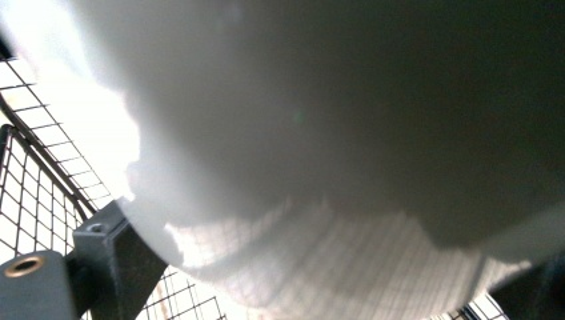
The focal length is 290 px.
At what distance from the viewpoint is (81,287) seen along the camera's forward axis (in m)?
0.063

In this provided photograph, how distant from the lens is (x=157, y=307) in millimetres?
180

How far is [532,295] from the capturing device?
0.217 ft

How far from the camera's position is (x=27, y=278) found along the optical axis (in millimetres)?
57

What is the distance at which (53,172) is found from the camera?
0.174m

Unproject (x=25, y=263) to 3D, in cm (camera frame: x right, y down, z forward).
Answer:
(-5.5, 2.2, 6.2)

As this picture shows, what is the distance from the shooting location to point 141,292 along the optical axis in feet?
0.249

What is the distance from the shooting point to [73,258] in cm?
6.6

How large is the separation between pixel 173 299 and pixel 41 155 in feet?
0.379

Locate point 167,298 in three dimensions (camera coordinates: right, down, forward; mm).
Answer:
(-73, 88, 183)

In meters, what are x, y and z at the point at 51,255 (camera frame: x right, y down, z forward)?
(-0.051, 0.021, 0.064)

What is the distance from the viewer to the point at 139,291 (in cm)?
7.5

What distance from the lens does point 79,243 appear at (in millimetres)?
64
